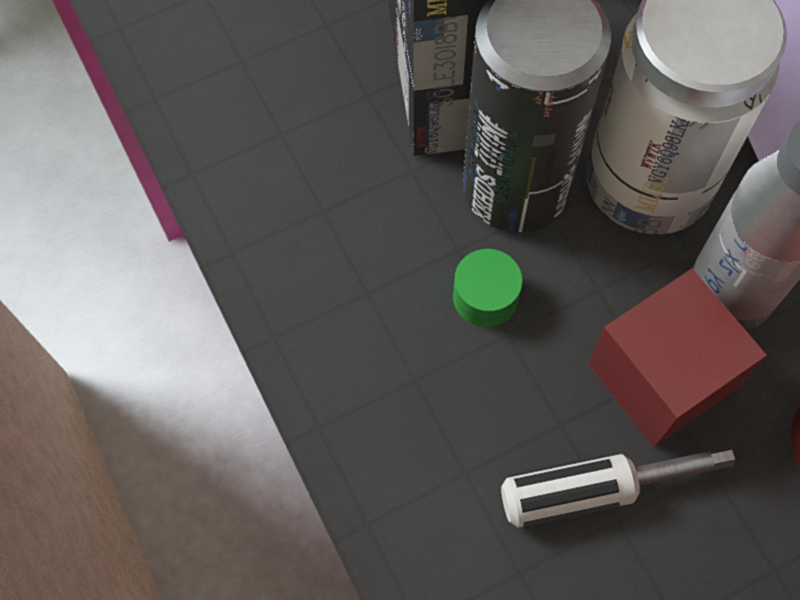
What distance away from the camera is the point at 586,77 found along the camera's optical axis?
1.404ft

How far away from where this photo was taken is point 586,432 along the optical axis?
0.51 metres

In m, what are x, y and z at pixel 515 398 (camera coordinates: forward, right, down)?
(0.516, 0.054, 0.046)

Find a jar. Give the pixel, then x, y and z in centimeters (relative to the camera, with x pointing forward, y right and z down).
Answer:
(681,107), at (44.3, 11.2, -7.7)

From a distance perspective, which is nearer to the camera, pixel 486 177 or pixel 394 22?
pixel 486 177

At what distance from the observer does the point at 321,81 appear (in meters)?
0.58

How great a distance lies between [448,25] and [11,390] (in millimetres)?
669

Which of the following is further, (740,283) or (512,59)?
(740,283)

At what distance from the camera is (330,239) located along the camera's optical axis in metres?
0.55

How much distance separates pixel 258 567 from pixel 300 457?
2.682 ft

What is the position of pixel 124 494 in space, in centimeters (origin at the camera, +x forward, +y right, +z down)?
(131.4, -32.6, 23.0)

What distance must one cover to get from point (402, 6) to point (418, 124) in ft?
0.19

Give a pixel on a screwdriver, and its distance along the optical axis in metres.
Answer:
(594, 485), 0.477 metres

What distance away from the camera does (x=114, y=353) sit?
138.1 centimetres

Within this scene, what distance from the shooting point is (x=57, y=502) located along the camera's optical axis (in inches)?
37.75

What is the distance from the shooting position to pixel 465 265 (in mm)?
518

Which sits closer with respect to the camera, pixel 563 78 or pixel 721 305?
pixel 563 78

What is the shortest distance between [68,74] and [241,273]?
1106 millimetres

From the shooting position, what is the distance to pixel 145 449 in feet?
4.38
